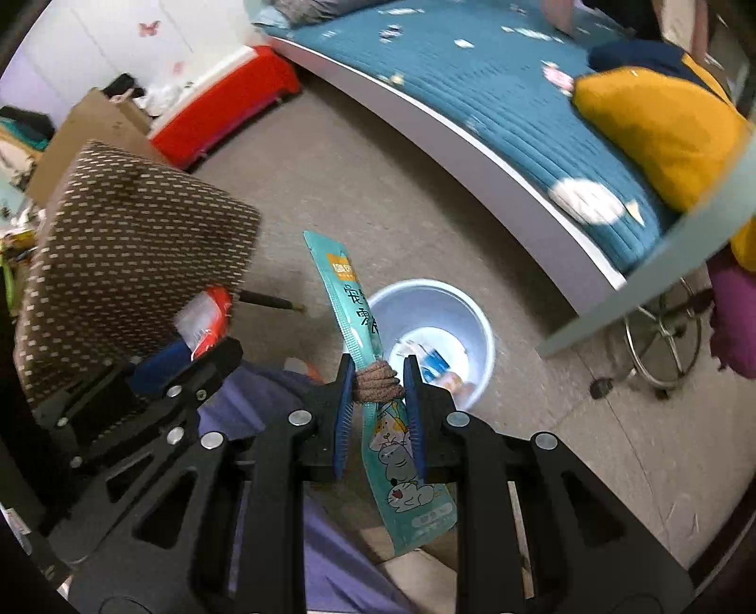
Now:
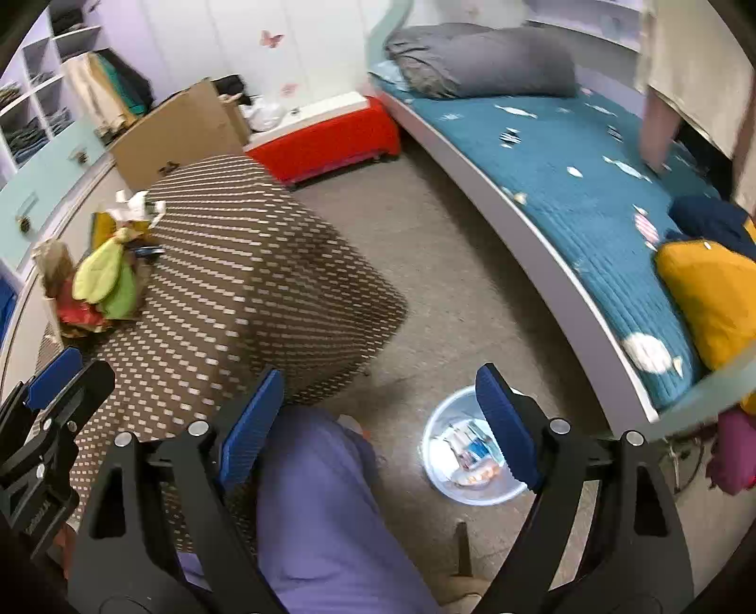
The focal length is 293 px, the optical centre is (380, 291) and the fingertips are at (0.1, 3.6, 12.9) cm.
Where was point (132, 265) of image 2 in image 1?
[11, 269]
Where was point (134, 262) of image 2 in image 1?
[14, 266]
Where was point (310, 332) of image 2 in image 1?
[131, 265]
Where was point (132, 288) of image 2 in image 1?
[11, 286]
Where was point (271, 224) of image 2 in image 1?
[77, 180]
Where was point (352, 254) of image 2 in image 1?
[170, 179]
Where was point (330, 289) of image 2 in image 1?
[158, 221]
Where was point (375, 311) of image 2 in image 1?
[219, 230]
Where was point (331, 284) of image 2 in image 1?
[157, 215]
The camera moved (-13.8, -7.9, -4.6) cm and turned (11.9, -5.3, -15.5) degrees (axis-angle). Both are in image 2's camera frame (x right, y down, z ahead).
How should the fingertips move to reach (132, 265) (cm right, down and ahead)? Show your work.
Same point in image 1: (11, 269)
Lens distortion: too large to triangulate
Depth ~ 19.9 cm
Right of the camera ~ -23.4 cm
Down from the camera ~ -2.4 cm
Offset = (right, down, depth) - fingertips = (-23.4, -2.4, 19.9) - (0.1, 3.6, 12.9) = (-23.5, -6.0, 7.0) cm
Between the fingers? no
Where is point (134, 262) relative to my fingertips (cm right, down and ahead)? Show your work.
Same point in image 1: (14, 266)
Lens distortion: too large to triangulate
Depth ~ 20.6 cm
Right of the camera ~ -23.8 cm
Down from the camera ~ -2.8 cm
Offset = (right, down, depth) - fingertips = (-23.8, -2.8, 20.6) - (0.1, 3.6, 12.9) = (-23.9, -6.4, 7.7) cm
Between the fingers? no
